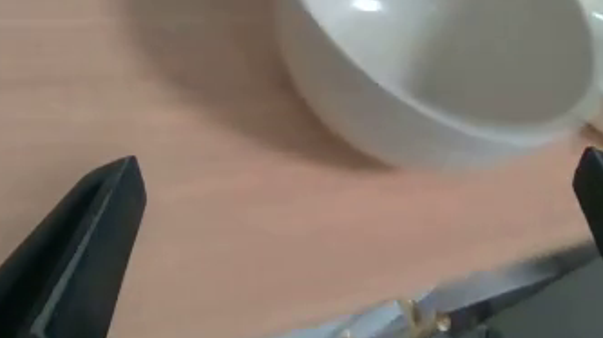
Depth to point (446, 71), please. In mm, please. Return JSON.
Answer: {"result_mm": 281}
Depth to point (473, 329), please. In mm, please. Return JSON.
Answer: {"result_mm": 902}
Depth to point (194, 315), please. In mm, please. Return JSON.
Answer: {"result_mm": 194}
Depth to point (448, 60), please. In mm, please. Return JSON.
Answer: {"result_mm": 284}
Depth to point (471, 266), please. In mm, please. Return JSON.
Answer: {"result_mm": 244}
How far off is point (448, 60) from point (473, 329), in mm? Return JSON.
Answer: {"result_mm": 715}
